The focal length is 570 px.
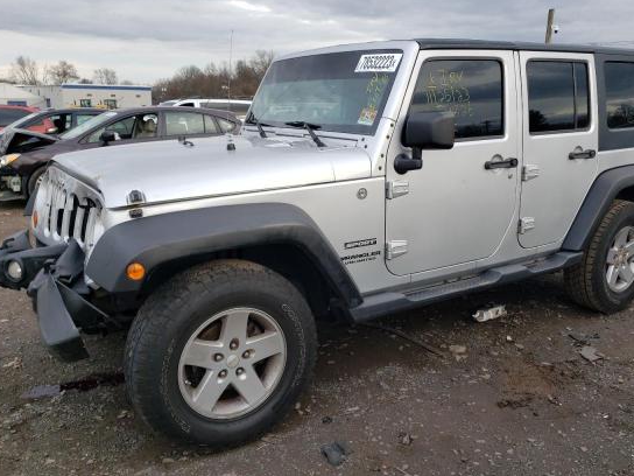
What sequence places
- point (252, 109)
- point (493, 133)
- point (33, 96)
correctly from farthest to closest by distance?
point (33, 96) > point (252, 109) > point (493, 133)

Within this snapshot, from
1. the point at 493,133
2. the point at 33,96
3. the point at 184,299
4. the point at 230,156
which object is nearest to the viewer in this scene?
the point at 184,299

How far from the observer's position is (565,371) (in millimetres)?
3699

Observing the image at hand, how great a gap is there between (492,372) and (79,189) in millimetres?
2696

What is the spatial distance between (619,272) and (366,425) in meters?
2.72

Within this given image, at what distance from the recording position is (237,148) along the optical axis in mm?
3341

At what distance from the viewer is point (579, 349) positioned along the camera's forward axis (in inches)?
158

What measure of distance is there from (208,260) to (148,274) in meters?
0.38

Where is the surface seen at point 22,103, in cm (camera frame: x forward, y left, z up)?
(4907, 2462, 1128)

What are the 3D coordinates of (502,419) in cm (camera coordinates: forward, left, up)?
(316, -103, -101)

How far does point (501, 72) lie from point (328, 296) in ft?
6.00

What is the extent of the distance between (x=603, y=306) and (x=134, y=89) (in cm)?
4265

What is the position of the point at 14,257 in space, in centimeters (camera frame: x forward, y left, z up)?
(293, 151, -10)

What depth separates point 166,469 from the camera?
8.98ft

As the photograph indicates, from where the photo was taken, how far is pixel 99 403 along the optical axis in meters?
3.31

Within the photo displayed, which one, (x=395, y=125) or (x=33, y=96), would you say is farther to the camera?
(x=33, y=96)

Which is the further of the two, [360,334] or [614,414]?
[360,334]

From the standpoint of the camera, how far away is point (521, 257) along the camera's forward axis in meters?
3.99

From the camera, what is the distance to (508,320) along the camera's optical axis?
14.8 feet

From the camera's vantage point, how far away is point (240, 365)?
9.19 ft

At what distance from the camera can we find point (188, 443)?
275 cm

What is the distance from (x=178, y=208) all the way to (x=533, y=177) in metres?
2.43

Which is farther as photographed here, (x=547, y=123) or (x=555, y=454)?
(x=547, y=123)
